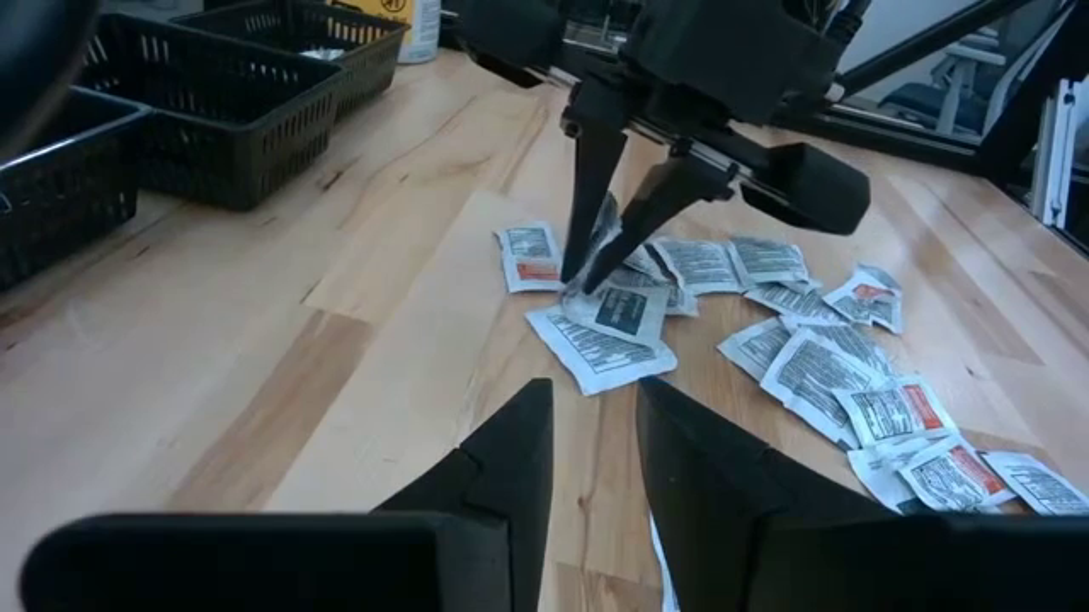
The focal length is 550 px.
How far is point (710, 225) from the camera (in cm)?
37.8
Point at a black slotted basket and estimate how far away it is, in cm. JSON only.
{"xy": [70, 179], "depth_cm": 21.2}
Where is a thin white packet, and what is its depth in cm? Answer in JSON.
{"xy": [897, 413], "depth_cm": 24.5}
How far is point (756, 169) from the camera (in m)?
0.230
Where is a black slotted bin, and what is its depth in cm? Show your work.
Position in the image: (240, 96)
Edge pixels: (99, 91), (325, 147)
Span in the image = sqrt((325 - 99)^2 + (147 - 91)^2) = 233 px
Actual span: about 14.2 cm
Distance from the camera = focal length * actual span / span in the image = 550 * 14.2 / 233 = 33.5 cm
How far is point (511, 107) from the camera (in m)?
0.492
